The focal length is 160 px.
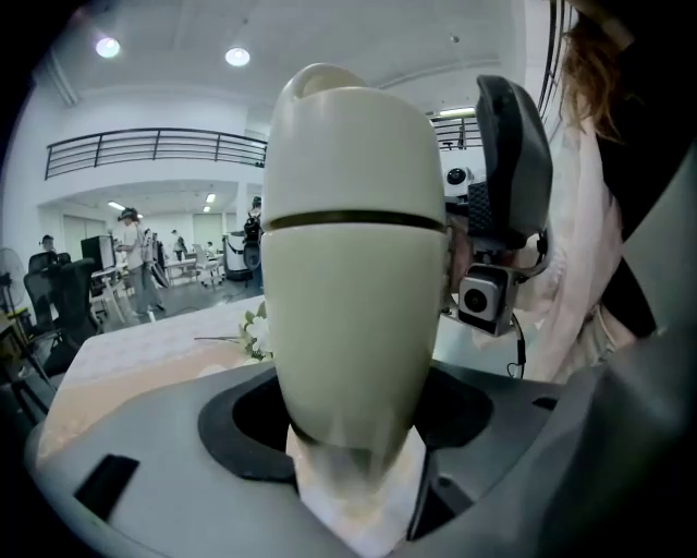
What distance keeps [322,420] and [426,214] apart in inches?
7.16

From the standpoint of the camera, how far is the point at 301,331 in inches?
4.42

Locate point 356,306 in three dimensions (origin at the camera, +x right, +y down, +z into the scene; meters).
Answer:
(0.005, 0.019, 0.109)

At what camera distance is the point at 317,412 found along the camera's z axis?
4.41 inches

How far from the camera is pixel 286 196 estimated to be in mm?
114

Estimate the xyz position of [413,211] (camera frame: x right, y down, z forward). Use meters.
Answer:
(0.046, -0.048, 0.108)

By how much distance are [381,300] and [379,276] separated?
0.053 ft

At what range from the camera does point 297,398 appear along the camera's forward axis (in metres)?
0.115

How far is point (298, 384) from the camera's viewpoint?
11.4 cm

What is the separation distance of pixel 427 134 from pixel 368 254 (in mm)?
129

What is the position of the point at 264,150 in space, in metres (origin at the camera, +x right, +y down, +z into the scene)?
(-2.420, -3.657, 3.673)

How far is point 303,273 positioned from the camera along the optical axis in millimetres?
110

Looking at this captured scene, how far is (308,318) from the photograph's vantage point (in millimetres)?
111

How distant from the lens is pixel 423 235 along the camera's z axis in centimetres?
10.9

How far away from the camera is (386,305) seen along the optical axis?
0.107 metres

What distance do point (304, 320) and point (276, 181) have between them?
103 mm

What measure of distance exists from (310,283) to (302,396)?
93 millimetres
